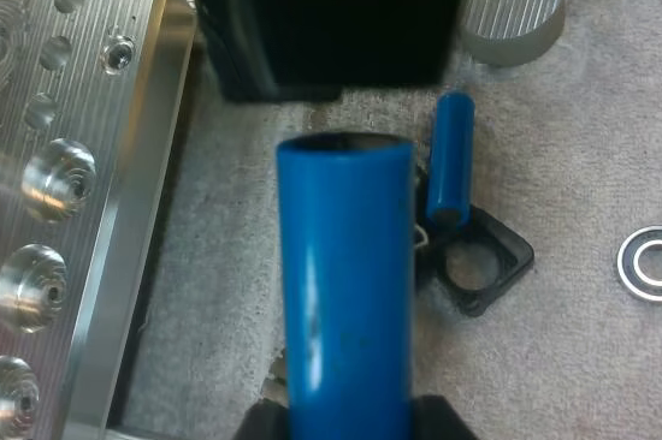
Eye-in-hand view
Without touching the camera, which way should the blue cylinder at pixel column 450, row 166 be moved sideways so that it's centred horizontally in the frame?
Left

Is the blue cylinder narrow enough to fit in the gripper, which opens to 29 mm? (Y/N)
Y

